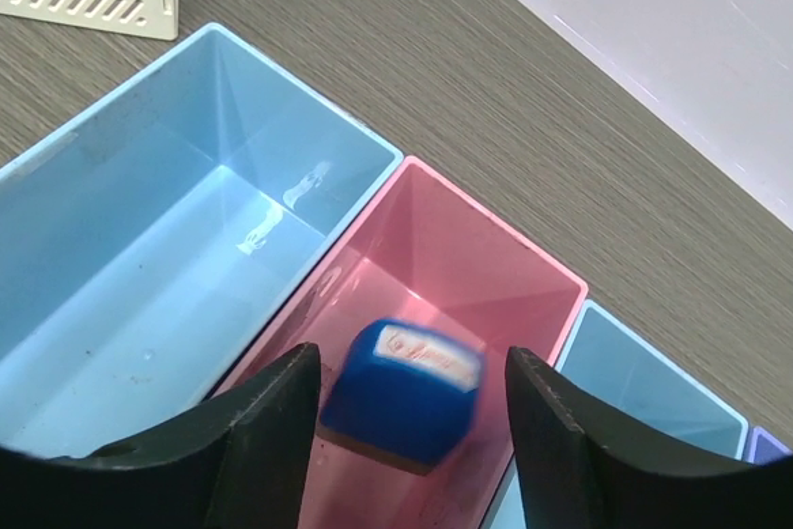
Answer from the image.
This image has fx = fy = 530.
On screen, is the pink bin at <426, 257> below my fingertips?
No

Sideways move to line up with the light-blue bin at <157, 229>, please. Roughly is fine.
Left by 4 inches

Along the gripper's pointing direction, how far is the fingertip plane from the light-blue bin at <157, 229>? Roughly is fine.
Approx. 3 inches

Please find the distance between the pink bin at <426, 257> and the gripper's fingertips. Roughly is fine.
Approx. 3 inches

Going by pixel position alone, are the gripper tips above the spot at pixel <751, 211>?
No

